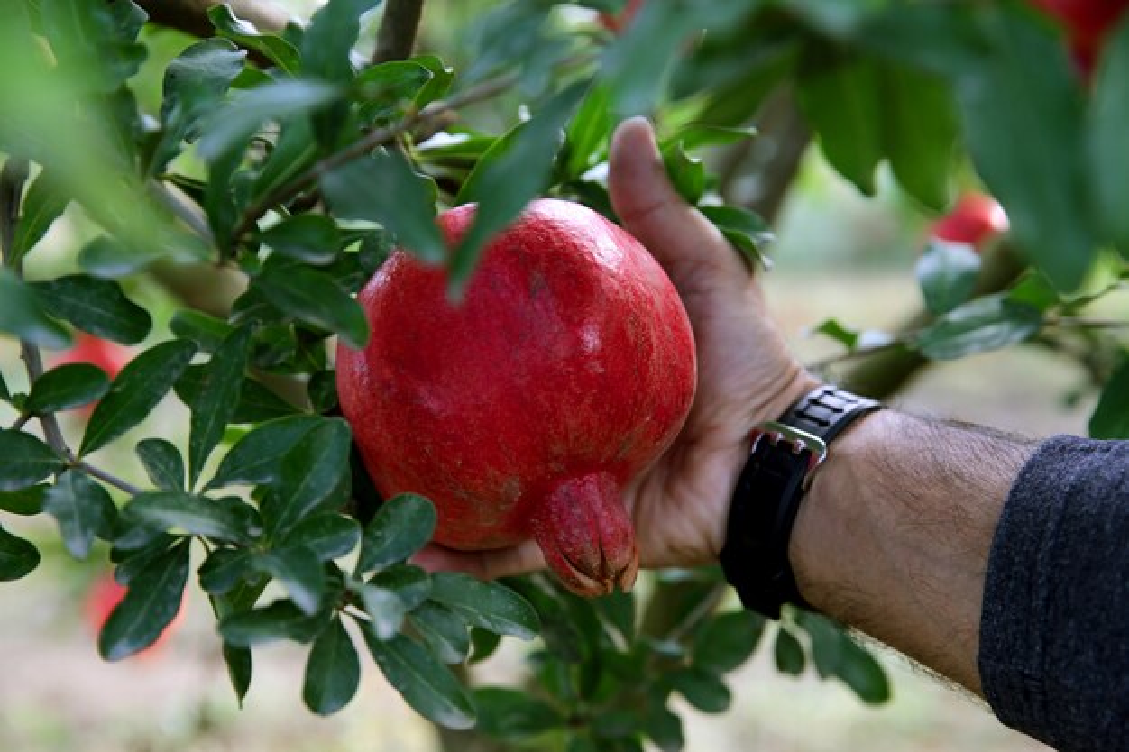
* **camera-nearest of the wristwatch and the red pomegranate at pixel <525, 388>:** red pomegranate
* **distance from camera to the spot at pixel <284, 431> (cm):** 48.0
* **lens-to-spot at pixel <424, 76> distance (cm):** 48.4
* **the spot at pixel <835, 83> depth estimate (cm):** 44.2
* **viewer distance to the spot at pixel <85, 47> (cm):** 43.3
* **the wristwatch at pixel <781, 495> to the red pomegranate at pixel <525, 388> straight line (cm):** 17.2
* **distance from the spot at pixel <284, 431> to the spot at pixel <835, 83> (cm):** 16.0
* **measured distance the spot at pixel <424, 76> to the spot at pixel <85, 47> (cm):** 8.9
